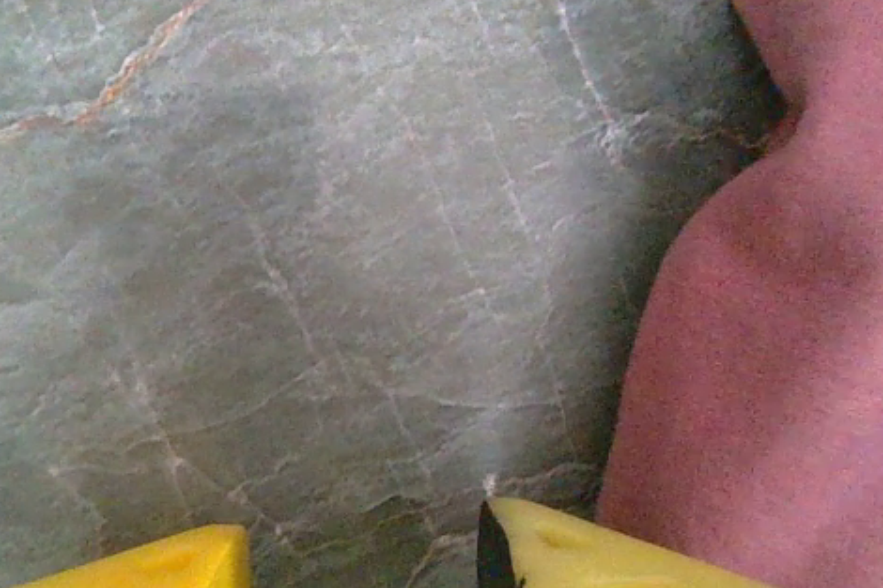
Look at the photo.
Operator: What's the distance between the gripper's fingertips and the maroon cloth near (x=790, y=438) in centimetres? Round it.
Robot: 6 cm
